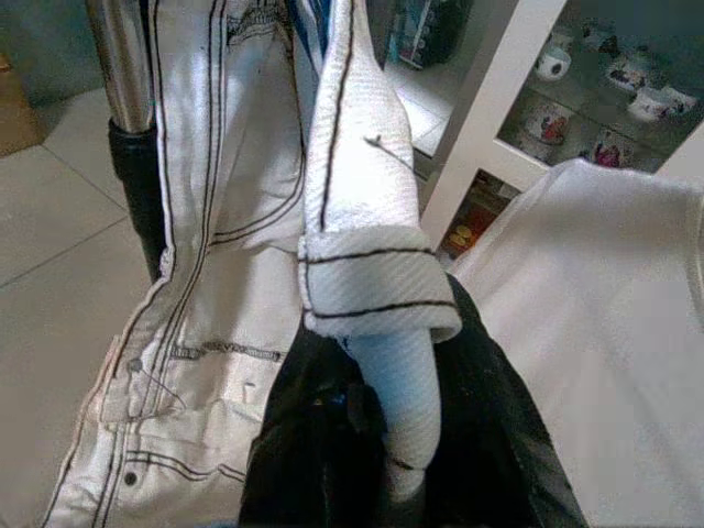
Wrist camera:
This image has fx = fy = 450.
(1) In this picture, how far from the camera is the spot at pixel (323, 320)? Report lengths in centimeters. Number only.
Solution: 6.0
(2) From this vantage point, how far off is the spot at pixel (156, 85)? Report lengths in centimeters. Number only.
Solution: 20.7
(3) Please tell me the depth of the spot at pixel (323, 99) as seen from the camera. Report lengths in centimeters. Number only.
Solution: 6.5
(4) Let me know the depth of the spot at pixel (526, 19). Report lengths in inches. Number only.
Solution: 25.3
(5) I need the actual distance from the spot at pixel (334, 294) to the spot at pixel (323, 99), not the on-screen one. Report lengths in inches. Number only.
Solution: 1.1
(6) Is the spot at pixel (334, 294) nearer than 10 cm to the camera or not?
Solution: Yep
